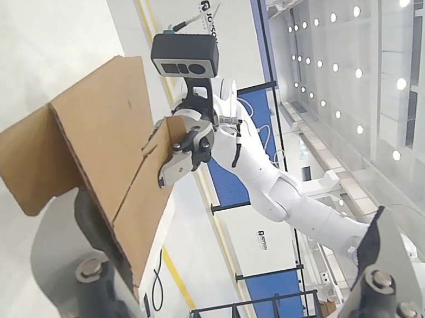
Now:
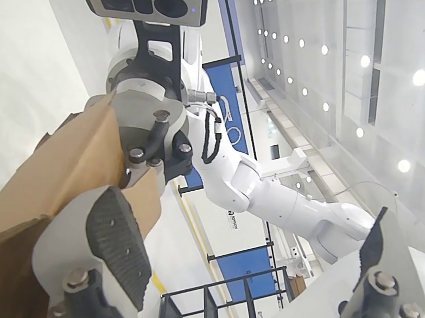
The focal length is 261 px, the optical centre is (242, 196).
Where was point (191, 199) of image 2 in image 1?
[223, 217]
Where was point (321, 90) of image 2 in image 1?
[354, 113]
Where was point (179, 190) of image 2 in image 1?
[211, 209]
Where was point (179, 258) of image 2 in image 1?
[209, 275]
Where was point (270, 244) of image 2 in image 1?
[300, 267]
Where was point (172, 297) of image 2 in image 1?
[201, 313]
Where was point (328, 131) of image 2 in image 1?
[362, 154]
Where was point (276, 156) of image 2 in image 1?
[307, 178]
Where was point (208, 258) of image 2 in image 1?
[236, 277]
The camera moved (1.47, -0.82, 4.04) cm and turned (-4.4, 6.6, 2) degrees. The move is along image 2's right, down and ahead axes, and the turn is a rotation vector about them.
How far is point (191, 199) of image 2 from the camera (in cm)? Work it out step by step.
In image 1: (223, 217)
Lens distortion: small
Without the rotation = (223, 217) rotated by (4.4, -6.6, -2) degrees = (193, 198)
Disparity in x = 193 - 191 = 2 px, too small to triangulate
Estimated depth: about 368.9 cm
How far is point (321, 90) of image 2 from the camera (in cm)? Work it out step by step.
In image 1: (354, 113)
Lens distortion: small
Without the rotation = (354, 113) rotated by (4.4, -6.6, -2) degrees = (319, 91)
Disparity in x = 319 - 321 = -2 px, too small to triangulate
Estimated depth: about 592.7 cm
